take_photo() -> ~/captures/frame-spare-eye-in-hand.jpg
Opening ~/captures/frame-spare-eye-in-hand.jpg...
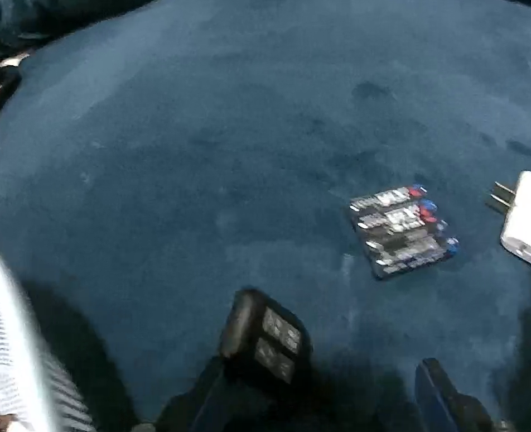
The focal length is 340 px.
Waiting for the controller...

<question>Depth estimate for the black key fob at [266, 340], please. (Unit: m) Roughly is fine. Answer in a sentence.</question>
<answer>The distance between the lens and the black key fob at [266, 340] is 0.11 meters.</answer>
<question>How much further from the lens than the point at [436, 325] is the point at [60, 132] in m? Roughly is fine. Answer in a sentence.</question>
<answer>The depth gap between the point at [436, 325] and the farther point at [60, 132] is 0.13 meters.</answer>
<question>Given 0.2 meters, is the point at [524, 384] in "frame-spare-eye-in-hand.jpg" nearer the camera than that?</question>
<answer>Yes.</answer>
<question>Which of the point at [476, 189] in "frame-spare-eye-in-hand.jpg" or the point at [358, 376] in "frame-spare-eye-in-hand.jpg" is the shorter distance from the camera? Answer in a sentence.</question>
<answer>Between the point at [476, 189] in "frame-spare-eye-in-hand.jpg" and the point at [358, 376] in "frame-spare-eye-in-hand.jpg", the lens is nearest to the point at [358, 376] in "frame-spare-eye-in-hand.jpg".</answer>
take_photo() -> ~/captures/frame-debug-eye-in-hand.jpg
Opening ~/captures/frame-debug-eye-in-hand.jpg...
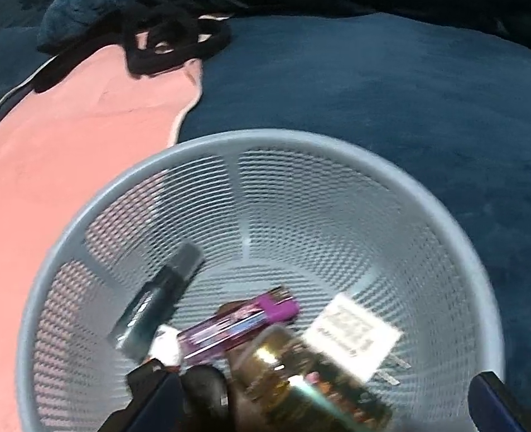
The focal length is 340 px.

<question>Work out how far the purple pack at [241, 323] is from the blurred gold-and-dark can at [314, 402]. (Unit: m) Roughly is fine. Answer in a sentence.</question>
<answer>As the crow flies, the purple pack at [241, 323] to the blurred gold-and-dark can at [314, 402] is 0.07 meters.</answer>
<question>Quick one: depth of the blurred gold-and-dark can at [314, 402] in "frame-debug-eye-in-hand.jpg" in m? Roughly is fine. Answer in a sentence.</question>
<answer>The camera sees the blurred gold-and-dark can at [314, 402] in "frame-debug-eye-in-hand.jpg" at a depth of 0.14 meters.</answer>
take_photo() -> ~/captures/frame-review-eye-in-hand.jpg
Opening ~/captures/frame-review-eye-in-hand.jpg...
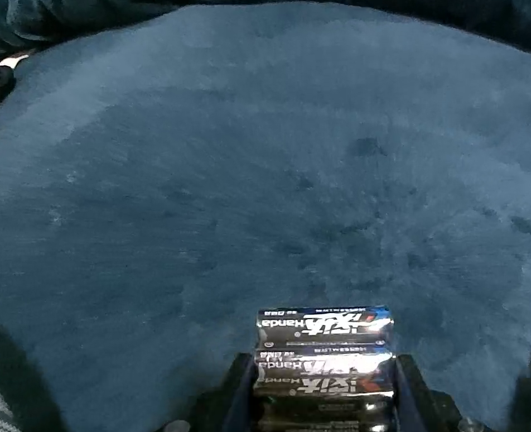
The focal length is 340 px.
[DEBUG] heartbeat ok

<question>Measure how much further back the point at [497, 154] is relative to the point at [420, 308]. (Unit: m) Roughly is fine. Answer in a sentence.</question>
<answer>Along the optical axis, the point at [497, 154] is offset behind the point at [420, 308] by 0.08 meters.</answer>
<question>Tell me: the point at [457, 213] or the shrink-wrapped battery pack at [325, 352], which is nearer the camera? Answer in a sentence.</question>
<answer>Between the point at [457, 213] and the shrink-wrapped battery pack at [325, 352], the one closer to the camera is the shrink-wrapped battery pack at [325, 352].</answer>
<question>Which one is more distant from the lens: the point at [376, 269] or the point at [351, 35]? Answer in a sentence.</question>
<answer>Of the point at [376, 269] and the point at [351, 35], the one with the larger depth is the point at [351, 35].</answer>
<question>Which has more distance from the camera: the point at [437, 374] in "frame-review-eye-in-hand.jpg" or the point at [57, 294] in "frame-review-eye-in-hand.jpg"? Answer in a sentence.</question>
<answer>Out of the point at [57, 294] in "frame-review-eye-in-hand.jpg" and the point at [437, 374] in "frame-review-eye-in-hand.jpg", the one further from the camera is the point at [57, 294] in "frame-review-eye-in-hand.jpg".</answer>
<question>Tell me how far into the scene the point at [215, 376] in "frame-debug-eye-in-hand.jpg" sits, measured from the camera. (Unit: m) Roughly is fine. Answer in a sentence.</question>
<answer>In camera coordinates, the point at [215, 376] in "frame-debug-eye-in-hand.jpg" has a depth of 0.18 meters.</answer>
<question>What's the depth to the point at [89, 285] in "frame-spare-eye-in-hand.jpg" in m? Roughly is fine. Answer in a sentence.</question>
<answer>From the lens, the point at [89, 285] in "frame-spare-eye-in-hand.jpg" is about 0.18 meters away.</answer>
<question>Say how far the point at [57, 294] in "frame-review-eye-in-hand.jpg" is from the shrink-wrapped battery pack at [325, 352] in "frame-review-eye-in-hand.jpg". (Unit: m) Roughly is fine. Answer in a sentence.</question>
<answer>Measured point to point, the point at [57, 294] in "frame-review-eye-in-hand.jpg" and the shrink-wrapped battery pack at [325, 352] in "frame-review-eye-in-hand.jpg" are 0.16 meters apart.</answer>
